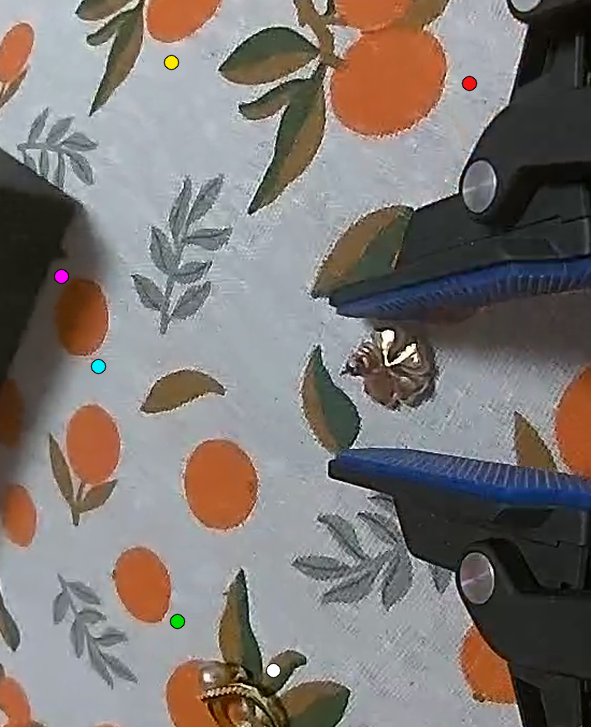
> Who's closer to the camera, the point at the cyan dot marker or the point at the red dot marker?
point at the red dot marker
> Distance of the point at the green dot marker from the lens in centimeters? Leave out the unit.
16.0
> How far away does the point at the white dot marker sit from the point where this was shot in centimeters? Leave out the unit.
14.6
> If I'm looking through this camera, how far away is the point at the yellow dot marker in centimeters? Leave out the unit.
15.9
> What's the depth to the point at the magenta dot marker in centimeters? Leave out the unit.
17.9
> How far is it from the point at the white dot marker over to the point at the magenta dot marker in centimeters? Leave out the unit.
12.1
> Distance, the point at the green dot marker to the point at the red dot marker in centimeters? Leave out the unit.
14.4
